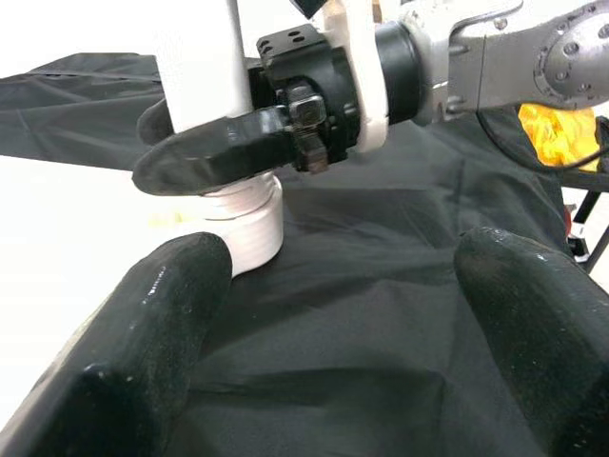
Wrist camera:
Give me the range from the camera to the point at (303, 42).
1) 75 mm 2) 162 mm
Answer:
2
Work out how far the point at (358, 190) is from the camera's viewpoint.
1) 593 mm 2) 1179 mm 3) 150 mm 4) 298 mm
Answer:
4
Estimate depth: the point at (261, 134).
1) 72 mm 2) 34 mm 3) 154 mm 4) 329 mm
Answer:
3
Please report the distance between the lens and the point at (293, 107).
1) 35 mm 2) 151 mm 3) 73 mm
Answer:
2
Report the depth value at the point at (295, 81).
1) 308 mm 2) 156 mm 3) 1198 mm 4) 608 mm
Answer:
2
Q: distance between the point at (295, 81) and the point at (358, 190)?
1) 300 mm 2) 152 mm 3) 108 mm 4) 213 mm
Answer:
2
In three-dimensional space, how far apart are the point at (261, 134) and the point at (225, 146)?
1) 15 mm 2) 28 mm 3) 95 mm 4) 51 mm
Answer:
1
